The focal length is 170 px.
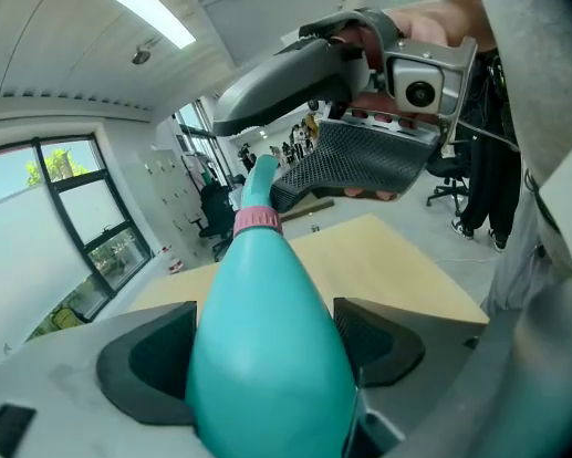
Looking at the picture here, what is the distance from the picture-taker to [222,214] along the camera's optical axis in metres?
2.396

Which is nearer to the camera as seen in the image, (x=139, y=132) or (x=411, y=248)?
(x=411, y=248)

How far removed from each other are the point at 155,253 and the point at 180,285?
2.255 meters

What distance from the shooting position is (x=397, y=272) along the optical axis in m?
0.325

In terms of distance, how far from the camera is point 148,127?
216.6 cm

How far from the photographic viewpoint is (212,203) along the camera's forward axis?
249.5 centimetres

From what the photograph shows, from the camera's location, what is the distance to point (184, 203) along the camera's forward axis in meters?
2.246

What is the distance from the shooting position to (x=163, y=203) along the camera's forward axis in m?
1.801

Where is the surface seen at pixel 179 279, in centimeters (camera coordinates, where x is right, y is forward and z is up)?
(-42.4, 58.5, -21.1)

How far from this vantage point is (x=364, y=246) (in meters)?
0.438

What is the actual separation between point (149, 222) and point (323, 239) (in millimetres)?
2442

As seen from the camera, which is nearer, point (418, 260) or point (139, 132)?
point (418, 260)

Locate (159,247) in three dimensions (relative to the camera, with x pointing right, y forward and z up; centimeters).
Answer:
(-184.4, 205.9, -29.3)

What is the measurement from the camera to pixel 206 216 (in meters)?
2.596

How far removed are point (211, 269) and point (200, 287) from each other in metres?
0.094

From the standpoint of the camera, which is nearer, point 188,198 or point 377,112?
point 377,112

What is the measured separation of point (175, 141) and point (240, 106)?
4.181 metres
